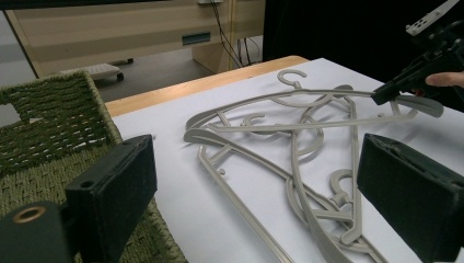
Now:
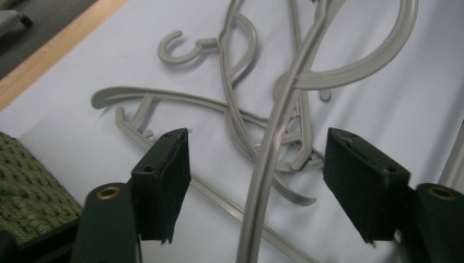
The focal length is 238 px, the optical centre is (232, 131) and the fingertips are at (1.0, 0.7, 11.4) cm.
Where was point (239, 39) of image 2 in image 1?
[306, 135]
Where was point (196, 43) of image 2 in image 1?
[275, 124]
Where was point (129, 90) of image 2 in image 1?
[214, 137]
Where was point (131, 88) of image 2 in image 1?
[217, 136]
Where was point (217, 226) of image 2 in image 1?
out of view
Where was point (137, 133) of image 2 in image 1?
[213, 167]
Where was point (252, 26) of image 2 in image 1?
[320, 128]
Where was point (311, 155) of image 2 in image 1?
[358, 238]
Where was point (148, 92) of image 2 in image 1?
[228, 144]
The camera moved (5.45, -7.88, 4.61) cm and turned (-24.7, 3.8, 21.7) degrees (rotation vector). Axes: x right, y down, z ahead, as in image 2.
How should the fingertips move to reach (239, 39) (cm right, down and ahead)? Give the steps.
Same point in image 1: (306, 135)
Lens distortion: small
Without the rotation = (306, 135) rotated by (24.7, -3.8, -21.7) degrees = (272, 1)
Disparity in y = 1 - 39 = -38 px
Pixels from centre = 1 - 131 = -130 px
Depth = (focal length × move down - pixels from centre × move ahead) / disparity = (238 × (-7.88) - (-130) × 4.61) / (-38) = (-1875.44 - (-599.3)) / (-38) = -1276.14 / (-38) = 33.6 cm
Right of the camera = (x - centre x) × depth / focal length = (239 - 232) × 33.6 / 238 = 1.0 cm
Down from the camera = (y - centre y) × depth / focal length = (39 - 131) × 33.6 / 238 = -13.0 cm
Offset = (right, down, depth) - fingertips = (1.0, -13.0, 33.6) - (1.0, 0.7, 11.4) = (0.0, -13.7, 22.2) cm
Between the fingers? no
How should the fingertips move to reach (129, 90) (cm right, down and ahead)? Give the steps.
Same point in image 1: (214, 137)
Lens distortion: small
Without the rotation = (214, 137) rotated by (24.7, -3.8, -21.7) degrees = (179, 41)
Disparity in x = 179 - 129 = 50 px
Pixels from centre = 179 - 232 = -53 px
Depth = (focal length × move right - pixels from centre × move ahead) / disparity = (238 × 5.45 - (-53) × 4.61) / 50 = (1297.1 - (-244.33)) / 50 = 1541.43 / 50 = 30.8 cm
Right of the camera = (x - centre x) × depth / focal length = (129 - 232) × 30.8 / 238 = -13.3 cm
Down from the camera = (y - centre y) × depth / focal length = (90 - 131) × 30.8 / 238 = -5.3 cm
Offset = (right, down, depth) - fingertips = (-13.3, -5.3, 30.8) - (1.0, 0.7, 11.4) = (-14.3, -6.0, 19.4) cm
Between the fingers? no
